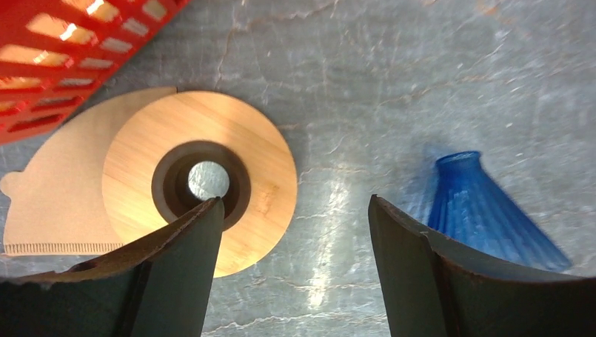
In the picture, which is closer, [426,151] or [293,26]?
[293,26]

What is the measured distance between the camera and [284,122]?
0.226m

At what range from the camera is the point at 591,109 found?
25.5 cm

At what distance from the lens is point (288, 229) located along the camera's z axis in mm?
238

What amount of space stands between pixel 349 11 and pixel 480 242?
0.175 m

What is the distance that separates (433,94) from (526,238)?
0.375 feet

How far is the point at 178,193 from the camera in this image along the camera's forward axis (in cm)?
20.9

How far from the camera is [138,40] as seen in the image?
0.600 ft

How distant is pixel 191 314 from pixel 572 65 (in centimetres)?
31.6

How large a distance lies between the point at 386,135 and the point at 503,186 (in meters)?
0.109

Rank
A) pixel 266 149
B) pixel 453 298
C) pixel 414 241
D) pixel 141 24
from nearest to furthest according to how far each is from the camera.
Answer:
pixel 453 298 → pixel 414 241 → pixel 141 24 → pixel 266 149

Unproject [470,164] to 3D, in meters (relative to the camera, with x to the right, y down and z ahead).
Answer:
(0.118, -0.003, 0.217)

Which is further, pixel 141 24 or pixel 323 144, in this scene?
pixel 323 144

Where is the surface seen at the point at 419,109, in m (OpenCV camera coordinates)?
(0.091, -0.044, 0.237)

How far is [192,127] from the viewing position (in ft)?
0.640

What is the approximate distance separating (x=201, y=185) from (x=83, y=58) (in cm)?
10.5

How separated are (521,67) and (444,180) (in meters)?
0.112

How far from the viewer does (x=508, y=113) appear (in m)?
0.247

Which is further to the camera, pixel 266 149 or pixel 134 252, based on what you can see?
pixel 266 149

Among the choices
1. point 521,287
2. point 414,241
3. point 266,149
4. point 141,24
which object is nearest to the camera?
point 521,287

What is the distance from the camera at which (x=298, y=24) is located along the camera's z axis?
0.218 metres

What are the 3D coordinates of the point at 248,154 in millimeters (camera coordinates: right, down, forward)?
(-31, -9, 202)

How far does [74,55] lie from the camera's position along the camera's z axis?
13.9 centimetres
